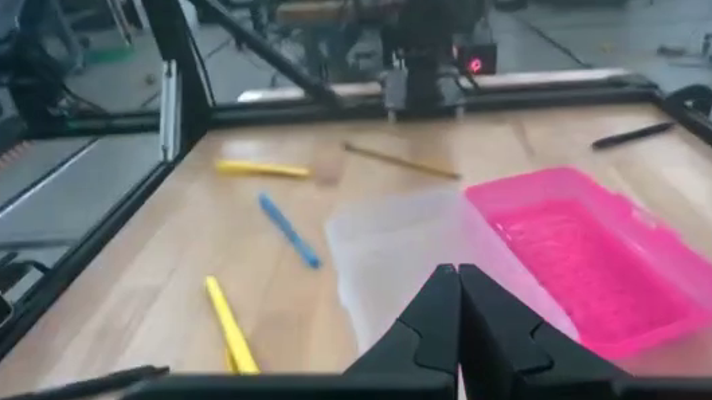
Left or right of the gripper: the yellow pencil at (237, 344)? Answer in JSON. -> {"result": "left"}
